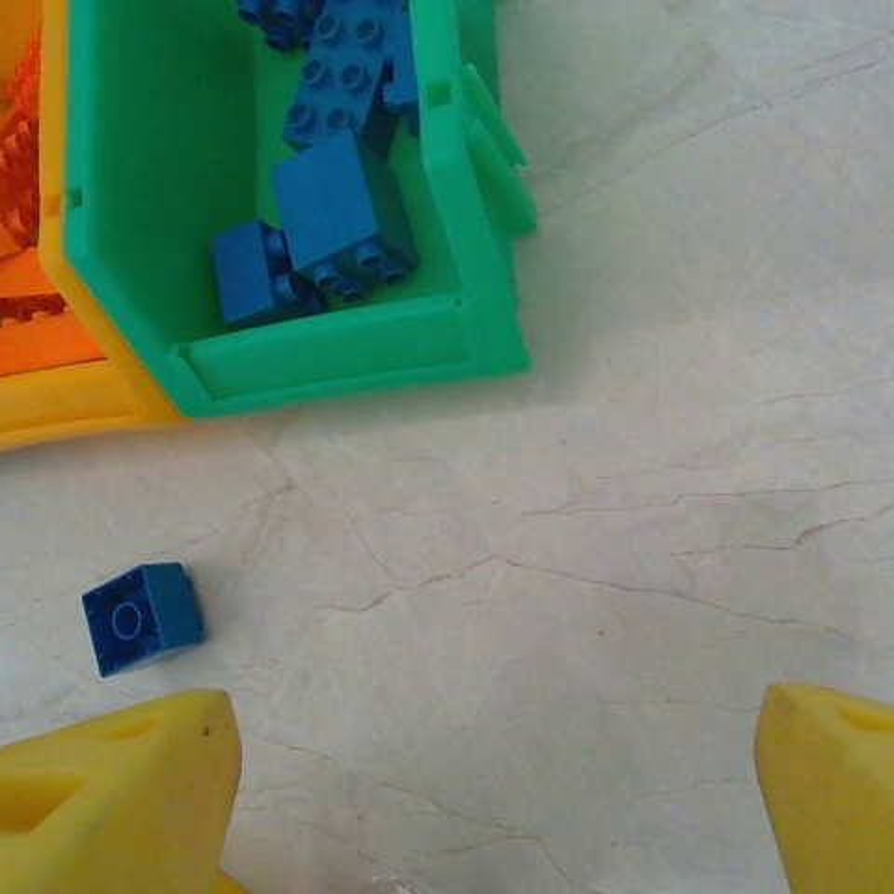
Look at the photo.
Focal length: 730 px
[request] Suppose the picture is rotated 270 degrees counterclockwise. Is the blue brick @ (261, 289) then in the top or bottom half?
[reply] top
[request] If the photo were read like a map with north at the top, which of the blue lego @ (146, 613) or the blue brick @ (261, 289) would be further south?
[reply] the blue lego
